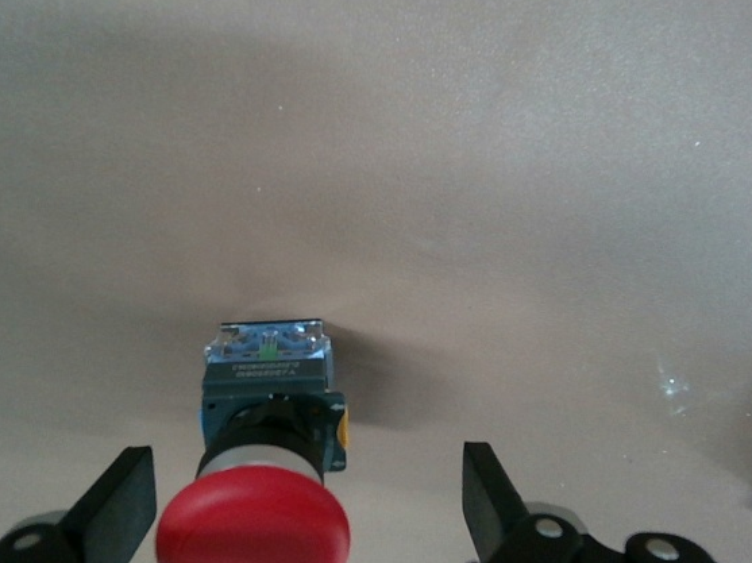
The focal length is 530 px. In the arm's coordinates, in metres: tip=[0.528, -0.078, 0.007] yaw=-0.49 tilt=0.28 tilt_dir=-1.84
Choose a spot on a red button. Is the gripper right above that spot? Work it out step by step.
Red button: at (251, 529)
Spot straight below the gripper: (311, 418)
Offset right in the picture ≈ -0.012 m
Offset up in the picture ≈ 0.032 m, ignoring height (the point only appears below the landing spot because of the viewpoint)
Picture right, in the arm's axes = (cos(yaw), sin(yaw)) = (cos(-0.49), sin(-0.49)) = (0.882, -0.471)
Picture up, in the arm's axes = (-sin(yaw), cos(yaw)) = (0.471, 0.882)
Move = offset right · picture right + offset up · picture up = -0.012 · (0.882, -0.471) + 0.032 · (0.471, 0.882) = (0.004, 0.034) m
Goal = tip + move = (0.528, -0.078) + (0.004, 0.034) = (0.532, -0.044) m
Length of the move = √(0.004² + 0.034²) = 0.034 m
Lined up (within 0.02 m)? 0.034 ≥ 0.02, so no
